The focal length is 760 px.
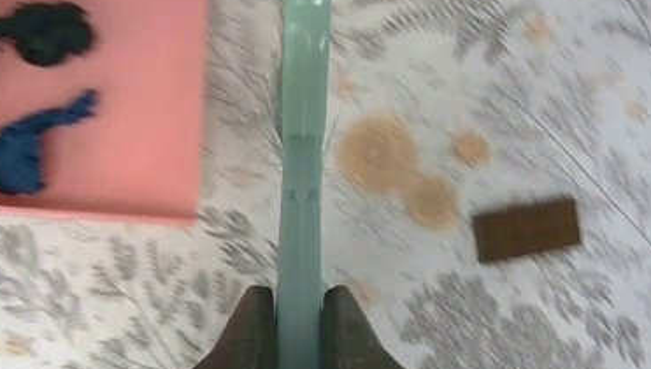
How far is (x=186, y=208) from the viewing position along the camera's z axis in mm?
374

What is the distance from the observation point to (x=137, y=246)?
1.326ft

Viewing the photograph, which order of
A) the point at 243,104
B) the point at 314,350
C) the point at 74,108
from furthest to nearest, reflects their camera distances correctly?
the point at 243,104 → the point at 74,108 → the point at 314,350

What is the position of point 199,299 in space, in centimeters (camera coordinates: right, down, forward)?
(-6.9, 6.3, 41.0)

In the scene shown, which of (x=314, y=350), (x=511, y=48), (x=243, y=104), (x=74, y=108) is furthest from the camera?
(x=511, y=48)

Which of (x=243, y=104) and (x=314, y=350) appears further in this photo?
(x=243, y=104)

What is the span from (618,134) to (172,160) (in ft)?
0.871

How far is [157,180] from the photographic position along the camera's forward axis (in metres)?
0.373

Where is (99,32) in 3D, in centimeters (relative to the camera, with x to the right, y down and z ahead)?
(-11.2, -7.5, 37.4)

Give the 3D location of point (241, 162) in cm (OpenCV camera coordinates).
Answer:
(-4.7, -1.2, 41.6)

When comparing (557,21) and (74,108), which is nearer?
(74,108)

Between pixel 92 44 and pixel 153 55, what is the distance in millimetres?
30

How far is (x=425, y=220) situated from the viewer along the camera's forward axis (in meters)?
0.435

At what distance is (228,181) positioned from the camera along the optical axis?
1.360 ft

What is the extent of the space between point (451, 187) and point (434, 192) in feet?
0.036

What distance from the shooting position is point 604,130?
45.8 cm

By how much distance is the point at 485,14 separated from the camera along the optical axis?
1.463 ft

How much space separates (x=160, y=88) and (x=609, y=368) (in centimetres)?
30.7

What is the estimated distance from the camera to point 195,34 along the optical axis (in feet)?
1.253

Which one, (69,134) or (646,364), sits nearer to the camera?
(69,134)

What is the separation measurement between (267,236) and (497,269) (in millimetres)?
135

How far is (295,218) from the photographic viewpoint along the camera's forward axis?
0.490ft

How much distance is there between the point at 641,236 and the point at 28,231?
352 millimetres
